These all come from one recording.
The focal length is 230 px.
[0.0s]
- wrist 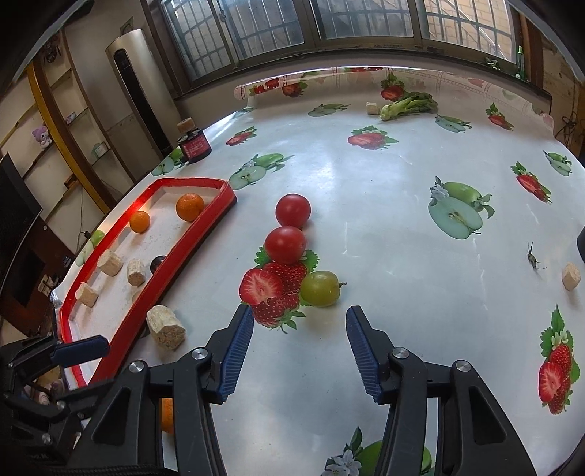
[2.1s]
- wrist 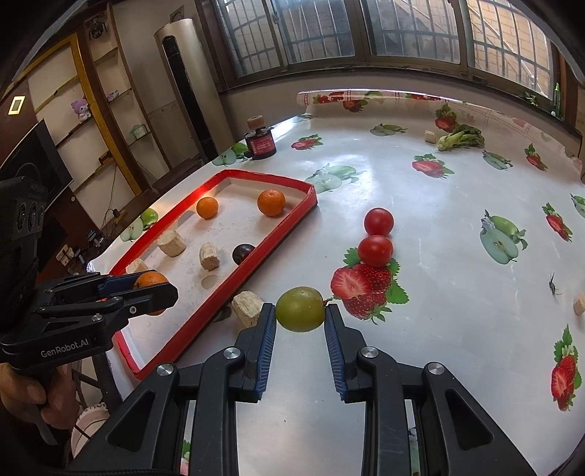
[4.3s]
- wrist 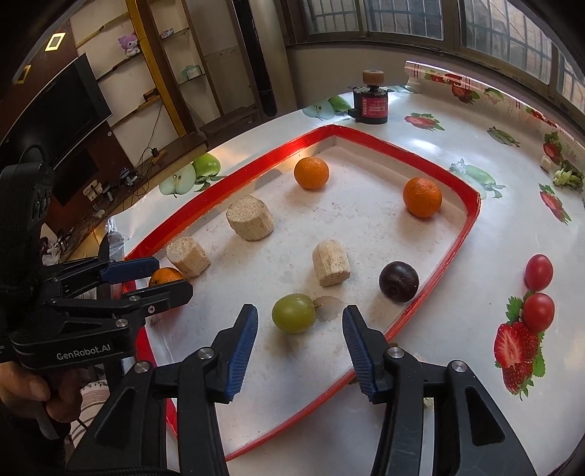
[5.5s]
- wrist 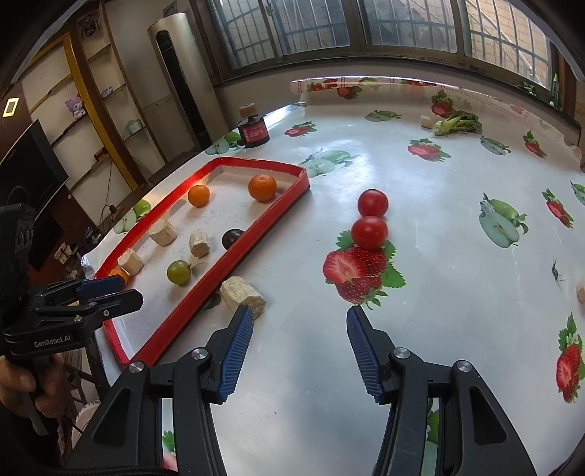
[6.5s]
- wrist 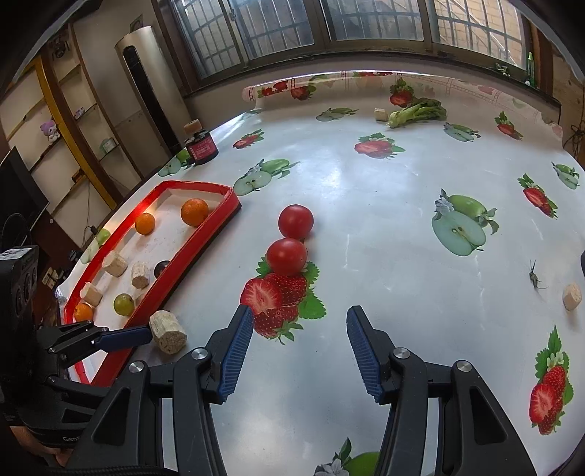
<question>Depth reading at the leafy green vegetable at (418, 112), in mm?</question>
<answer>319 mm</answer>
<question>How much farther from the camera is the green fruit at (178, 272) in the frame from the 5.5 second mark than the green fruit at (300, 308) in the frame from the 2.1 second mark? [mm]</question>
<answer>100 mm</answer>
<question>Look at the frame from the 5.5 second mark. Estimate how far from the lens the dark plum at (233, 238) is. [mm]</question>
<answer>222 mm</answer>
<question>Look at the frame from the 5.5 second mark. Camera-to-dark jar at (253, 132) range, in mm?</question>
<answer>406 mm</answer>
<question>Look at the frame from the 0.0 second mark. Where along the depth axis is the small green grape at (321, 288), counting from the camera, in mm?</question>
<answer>147 mm</answer>
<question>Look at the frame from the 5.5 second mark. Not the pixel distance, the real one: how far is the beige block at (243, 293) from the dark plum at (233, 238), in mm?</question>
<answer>71 mm</answer>
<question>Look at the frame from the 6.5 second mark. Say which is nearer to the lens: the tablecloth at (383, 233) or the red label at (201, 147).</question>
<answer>the tablecloth</answer>
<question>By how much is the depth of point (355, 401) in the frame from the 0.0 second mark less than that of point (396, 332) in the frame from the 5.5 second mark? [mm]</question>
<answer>38 mm</answer>
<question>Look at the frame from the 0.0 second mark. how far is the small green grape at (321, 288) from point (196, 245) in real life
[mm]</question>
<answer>152 mm</answer>
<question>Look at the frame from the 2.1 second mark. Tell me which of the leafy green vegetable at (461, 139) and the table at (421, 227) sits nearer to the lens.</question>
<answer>the table</answer>
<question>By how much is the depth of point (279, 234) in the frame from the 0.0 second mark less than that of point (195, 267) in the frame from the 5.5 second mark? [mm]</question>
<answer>59 mm</answer>
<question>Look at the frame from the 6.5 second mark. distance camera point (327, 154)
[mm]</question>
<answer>306 mm</answer>
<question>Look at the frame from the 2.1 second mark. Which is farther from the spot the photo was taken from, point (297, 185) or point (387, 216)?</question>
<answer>point (297, 185)</answer>
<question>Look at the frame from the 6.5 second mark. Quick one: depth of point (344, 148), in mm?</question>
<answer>308 mm</answer>
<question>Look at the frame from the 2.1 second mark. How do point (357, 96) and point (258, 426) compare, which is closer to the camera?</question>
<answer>point (258, 426)</answer>
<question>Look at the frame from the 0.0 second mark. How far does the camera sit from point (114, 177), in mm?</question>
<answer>1475 mm</answer>
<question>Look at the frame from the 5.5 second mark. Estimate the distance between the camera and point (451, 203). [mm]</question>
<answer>218 mm</answer>
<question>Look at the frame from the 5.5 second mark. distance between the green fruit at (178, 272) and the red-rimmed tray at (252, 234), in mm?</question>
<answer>90 mm</answer>
